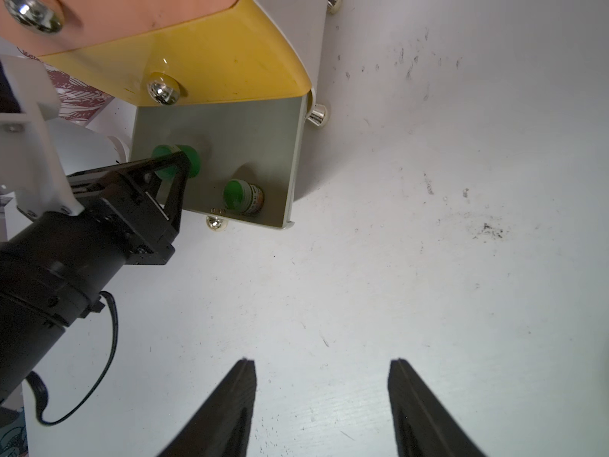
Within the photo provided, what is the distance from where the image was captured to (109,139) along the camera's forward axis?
0.43 metres

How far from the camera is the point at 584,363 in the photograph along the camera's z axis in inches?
7.47

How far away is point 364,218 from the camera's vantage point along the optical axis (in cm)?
27.3

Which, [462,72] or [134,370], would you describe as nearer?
[462,72]

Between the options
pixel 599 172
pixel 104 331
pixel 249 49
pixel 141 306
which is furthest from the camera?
pixel 104 331

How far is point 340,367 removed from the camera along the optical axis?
279 mm

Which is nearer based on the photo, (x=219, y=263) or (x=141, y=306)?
(x=219, y=263)

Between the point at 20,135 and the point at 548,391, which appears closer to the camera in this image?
the point at 20,135

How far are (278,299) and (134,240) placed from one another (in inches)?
6.65

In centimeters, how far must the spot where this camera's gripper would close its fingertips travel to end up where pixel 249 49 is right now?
16.9

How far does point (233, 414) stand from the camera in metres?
0.08

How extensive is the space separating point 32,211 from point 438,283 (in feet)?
1.09

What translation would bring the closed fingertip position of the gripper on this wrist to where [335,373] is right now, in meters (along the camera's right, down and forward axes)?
(0.028, 0.098, 0.186)

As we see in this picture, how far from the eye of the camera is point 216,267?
14.28 inches

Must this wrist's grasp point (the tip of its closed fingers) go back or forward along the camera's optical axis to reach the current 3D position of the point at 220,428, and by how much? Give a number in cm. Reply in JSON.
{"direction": "back", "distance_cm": 2.3}

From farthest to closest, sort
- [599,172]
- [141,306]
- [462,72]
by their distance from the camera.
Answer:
[141,306] → [462,72] → [599,172]

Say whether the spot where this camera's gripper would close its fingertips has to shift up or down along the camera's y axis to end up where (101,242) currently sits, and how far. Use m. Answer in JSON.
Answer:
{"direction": "up", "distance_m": 0.041}

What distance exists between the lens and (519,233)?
0.694 ft

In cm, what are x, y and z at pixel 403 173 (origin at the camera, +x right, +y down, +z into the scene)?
(10.2, -5.3, 25.7)

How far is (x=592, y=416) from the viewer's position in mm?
187

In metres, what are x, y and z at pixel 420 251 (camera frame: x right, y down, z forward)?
(0.115, 0.021, 0.247)

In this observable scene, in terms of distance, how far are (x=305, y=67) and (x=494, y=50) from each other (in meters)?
0.18

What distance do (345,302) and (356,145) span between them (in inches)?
6.35

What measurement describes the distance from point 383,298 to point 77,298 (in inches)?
9.66

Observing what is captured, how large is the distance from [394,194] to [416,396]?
20.9cm

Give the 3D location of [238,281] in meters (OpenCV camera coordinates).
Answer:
(-0.085, 0.065, 0.344)

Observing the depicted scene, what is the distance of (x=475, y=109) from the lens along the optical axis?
229 mm
